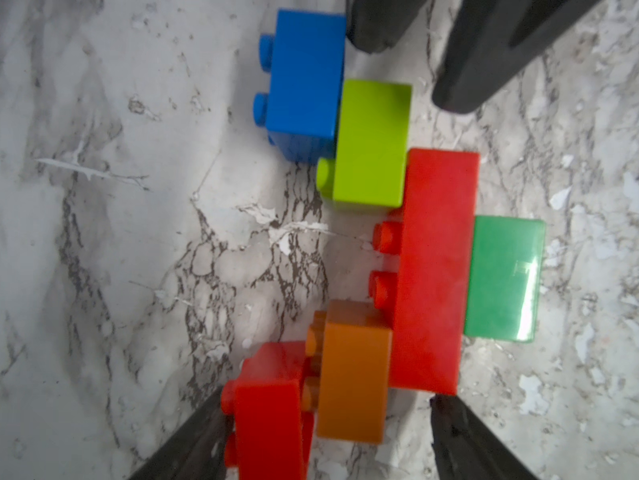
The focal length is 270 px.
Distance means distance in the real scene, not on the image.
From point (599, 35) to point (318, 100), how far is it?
0.119 m

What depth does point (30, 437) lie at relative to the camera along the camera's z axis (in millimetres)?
120

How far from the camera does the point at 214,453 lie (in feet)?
0.267

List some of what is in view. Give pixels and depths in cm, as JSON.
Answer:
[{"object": "long red brick", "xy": [433, 266], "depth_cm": 7.6}, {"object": "square red brick", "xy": [271, 415], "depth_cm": 7.4}]

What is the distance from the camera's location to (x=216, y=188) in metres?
0.112

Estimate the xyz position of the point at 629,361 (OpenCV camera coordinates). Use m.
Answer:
(0.126, 0.046, 0.102)

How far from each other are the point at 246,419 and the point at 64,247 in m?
0.105

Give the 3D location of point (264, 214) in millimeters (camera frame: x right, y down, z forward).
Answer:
(-22, -10, 111)

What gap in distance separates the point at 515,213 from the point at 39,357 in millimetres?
206

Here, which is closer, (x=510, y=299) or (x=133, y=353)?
(x=510, y=299)

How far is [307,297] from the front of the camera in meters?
0.110

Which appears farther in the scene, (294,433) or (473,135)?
(473,135)

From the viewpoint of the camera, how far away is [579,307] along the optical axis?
10.3 cm

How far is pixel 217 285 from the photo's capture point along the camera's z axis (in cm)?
11.3

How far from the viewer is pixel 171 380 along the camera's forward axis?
115 millimetres

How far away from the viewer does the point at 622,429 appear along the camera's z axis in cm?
10.3

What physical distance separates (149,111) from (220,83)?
0.101 feet
